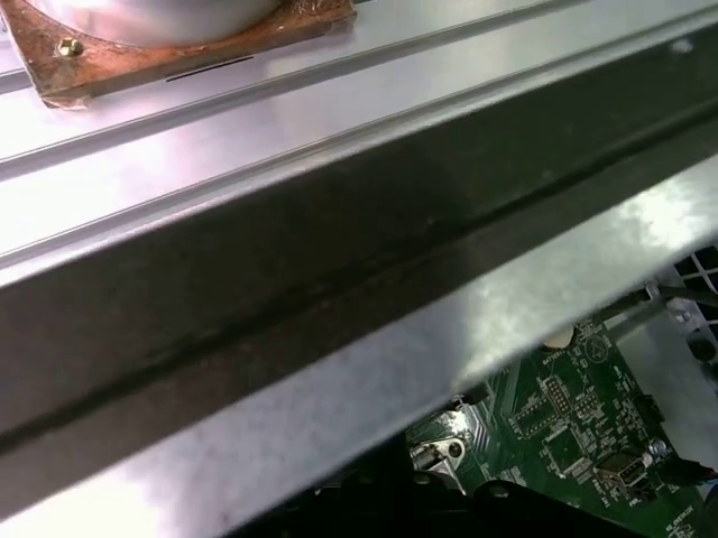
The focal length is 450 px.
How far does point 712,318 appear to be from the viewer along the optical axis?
8.99 inches

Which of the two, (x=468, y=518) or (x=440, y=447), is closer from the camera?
(x=468, y=518)

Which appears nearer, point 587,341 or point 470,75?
point 587,341

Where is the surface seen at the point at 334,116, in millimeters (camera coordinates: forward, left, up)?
(224, 11, 80)

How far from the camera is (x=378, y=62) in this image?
23.7 cm

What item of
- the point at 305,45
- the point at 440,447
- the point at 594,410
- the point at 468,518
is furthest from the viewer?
the point at 305,45

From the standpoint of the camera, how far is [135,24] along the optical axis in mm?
192

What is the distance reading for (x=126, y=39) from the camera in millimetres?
198

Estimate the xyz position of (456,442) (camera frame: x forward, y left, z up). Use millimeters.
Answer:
(180, -40, -69)

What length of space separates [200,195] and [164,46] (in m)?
0.07

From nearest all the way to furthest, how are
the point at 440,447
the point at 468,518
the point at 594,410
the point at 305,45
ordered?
the point at 468,518
the point at 440,447
the point at 594,410
the point at 305,45

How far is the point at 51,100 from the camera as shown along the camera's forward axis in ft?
0.62

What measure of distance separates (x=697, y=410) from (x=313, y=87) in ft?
0.84

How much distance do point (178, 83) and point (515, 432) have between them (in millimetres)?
220

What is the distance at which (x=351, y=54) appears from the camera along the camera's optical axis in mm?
235

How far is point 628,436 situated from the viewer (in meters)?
0.20

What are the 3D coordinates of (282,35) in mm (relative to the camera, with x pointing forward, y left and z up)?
(222, 37, 120)

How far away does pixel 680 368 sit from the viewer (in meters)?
0.23

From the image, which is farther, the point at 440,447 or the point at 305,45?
the point at 305,45

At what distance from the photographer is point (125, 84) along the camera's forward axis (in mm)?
201

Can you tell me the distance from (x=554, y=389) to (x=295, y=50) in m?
0.21

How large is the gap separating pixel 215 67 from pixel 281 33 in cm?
3.7

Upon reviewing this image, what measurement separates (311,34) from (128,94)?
96 mm
